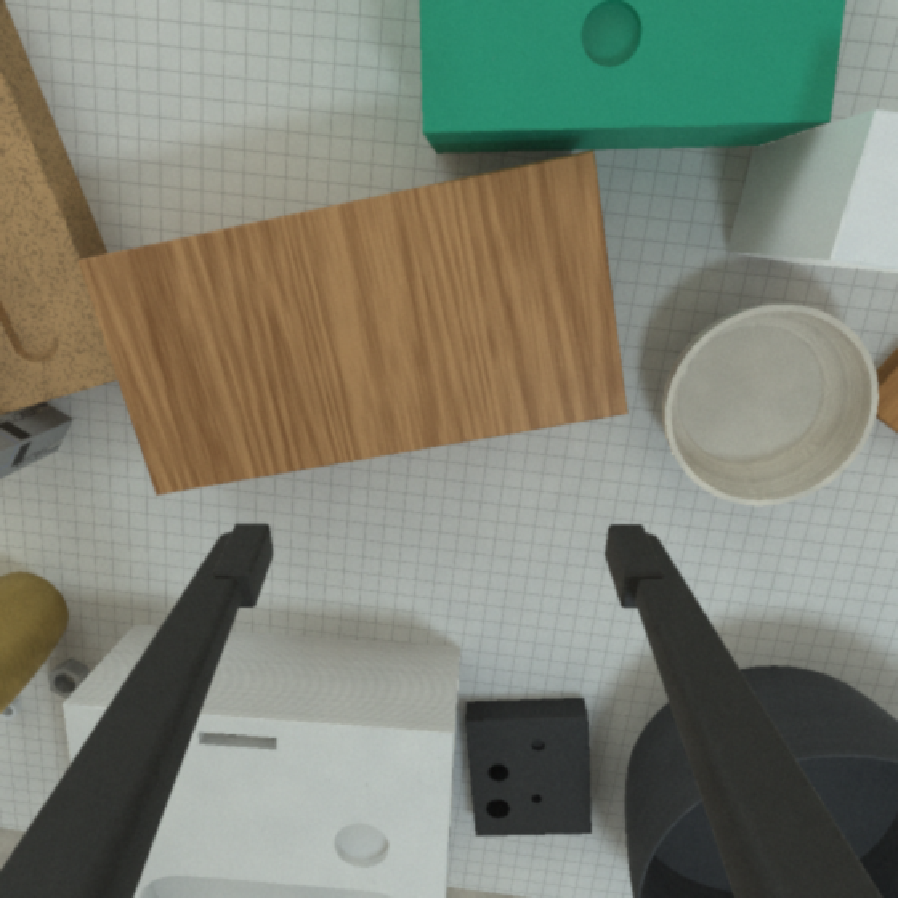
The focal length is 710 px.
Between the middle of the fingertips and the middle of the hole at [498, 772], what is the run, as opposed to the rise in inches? 7.9
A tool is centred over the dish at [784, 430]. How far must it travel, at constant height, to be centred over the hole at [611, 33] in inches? 5.6
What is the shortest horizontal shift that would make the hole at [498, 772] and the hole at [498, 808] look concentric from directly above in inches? 0.9
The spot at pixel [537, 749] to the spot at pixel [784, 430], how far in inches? 7.3
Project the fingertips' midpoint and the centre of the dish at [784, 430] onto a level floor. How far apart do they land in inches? 4.6
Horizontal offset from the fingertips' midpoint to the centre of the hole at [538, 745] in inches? 7.3
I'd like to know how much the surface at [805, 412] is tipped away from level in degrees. 1
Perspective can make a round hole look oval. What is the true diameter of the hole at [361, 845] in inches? 0.9
